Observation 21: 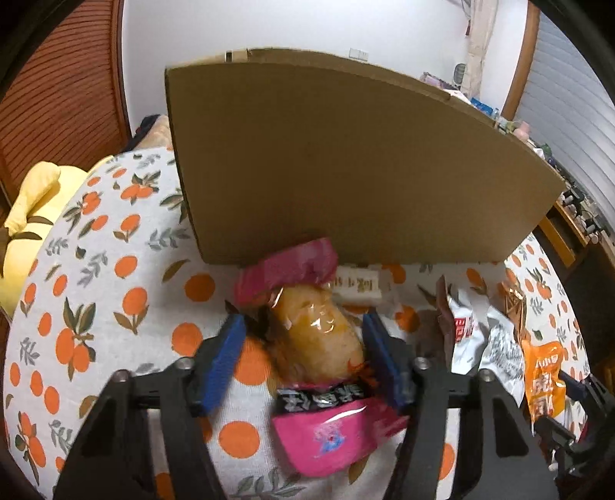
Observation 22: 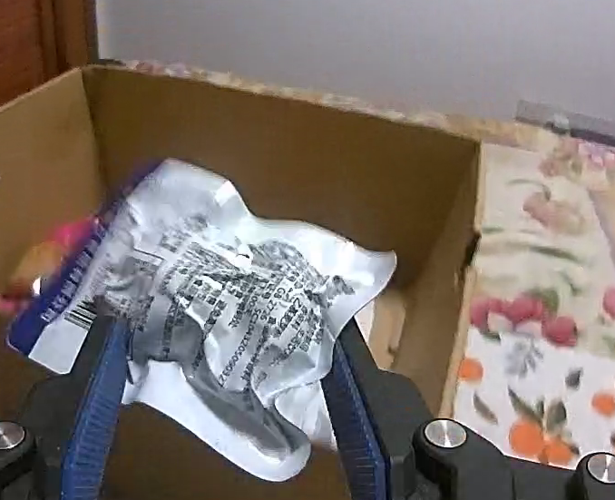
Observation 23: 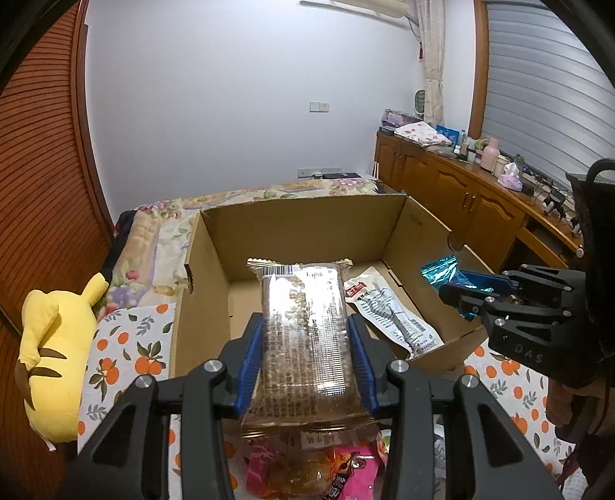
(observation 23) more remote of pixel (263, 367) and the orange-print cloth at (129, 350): The orange-print cloth at (129, 350)
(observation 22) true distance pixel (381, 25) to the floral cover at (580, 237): 127.2 centimeters
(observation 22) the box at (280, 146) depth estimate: 37.8 centimeters
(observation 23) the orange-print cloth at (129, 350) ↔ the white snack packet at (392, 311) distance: 36.1 centimeters
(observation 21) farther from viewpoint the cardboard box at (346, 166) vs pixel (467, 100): Pixel (467, 100)
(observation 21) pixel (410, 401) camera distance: 6.1 centimeters
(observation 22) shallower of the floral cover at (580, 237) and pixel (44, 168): Pixel (44, 168)
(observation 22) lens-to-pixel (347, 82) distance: 210.5 centimeters
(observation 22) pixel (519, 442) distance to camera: 30.2 centimeters
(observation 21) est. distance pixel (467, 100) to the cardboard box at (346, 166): 206.7 centimeters
